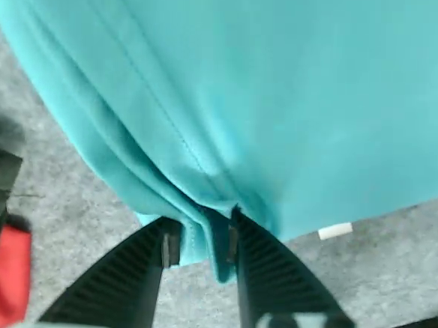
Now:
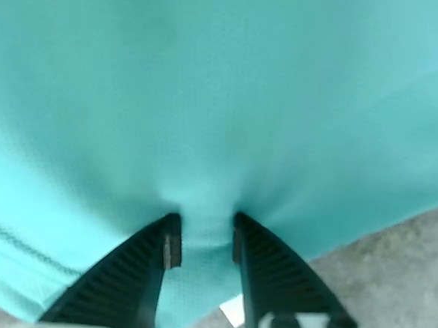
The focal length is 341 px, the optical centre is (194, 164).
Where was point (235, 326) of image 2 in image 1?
hidden
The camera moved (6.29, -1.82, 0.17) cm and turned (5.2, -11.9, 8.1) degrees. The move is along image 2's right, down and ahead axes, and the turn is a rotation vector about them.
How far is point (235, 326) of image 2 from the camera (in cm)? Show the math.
Same point in image 1: hidden, so can't triangulate
Depth by eye: about 15.4 cm
